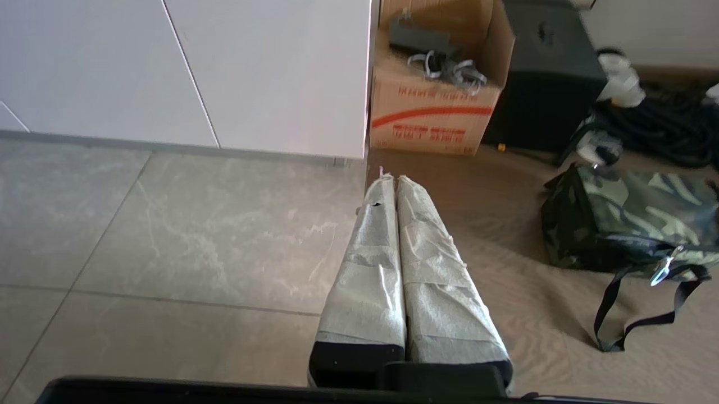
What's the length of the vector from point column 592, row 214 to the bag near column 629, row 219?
0.070 metres.
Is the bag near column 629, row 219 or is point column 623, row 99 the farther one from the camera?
Point column 623, row 99.
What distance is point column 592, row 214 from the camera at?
0.716 metres.
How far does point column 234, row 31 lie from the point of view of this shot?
0.625 metres.
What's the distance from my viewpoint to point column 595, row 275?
0.827 metres.
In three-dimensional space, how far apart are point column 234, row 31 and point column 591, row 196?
0.763 metres.
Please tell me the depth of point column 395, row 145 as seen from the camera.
1.015 metres.
